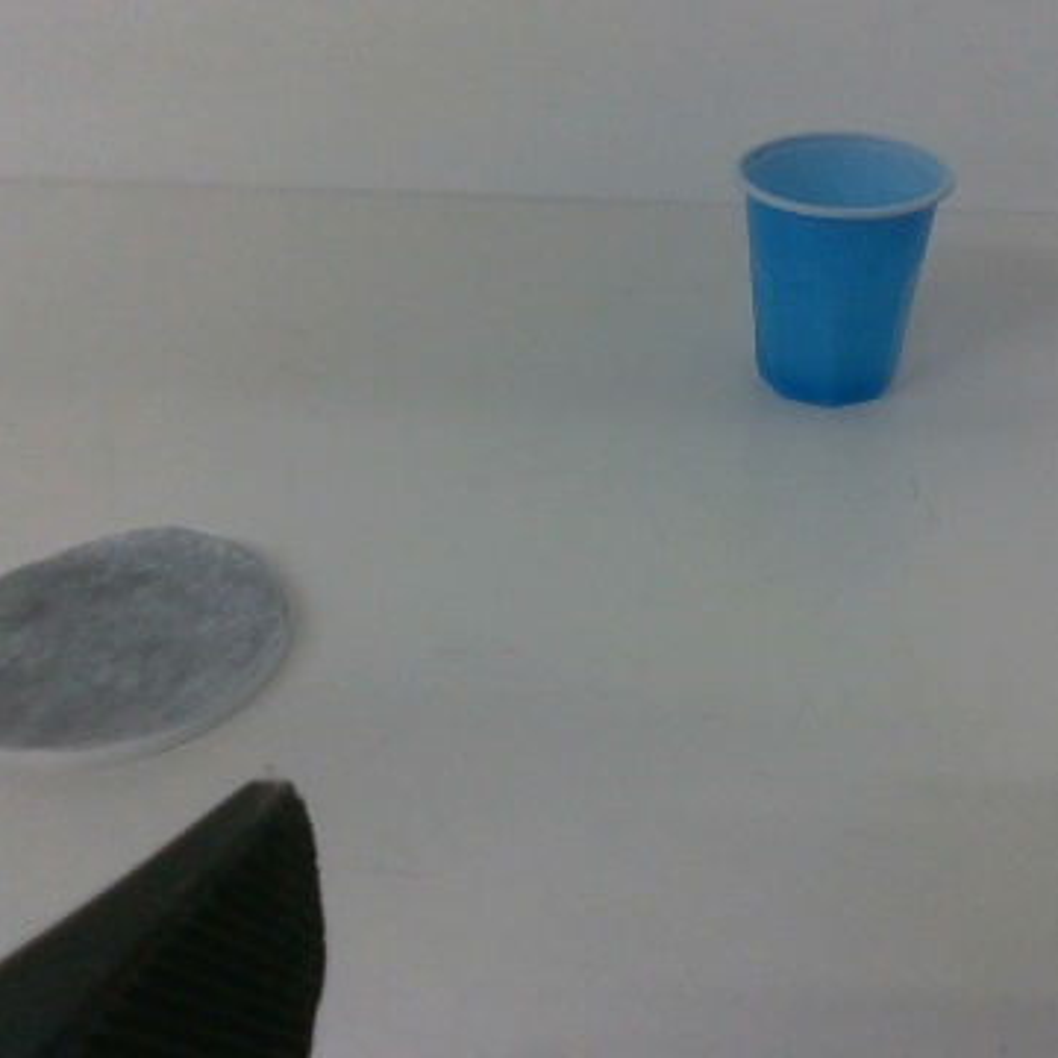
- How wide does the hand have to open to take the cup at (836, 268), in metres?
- The cup at (836, 268) is approximately 0.055 m in width.
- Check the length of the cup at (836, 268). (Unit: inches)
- The longest visible dimension of the cup at (836, 268) is 3.7 in.
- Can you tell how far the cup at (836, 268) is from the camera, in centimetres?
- The camera sees the cup at (836, 268) at a depth of 42.4 cm.
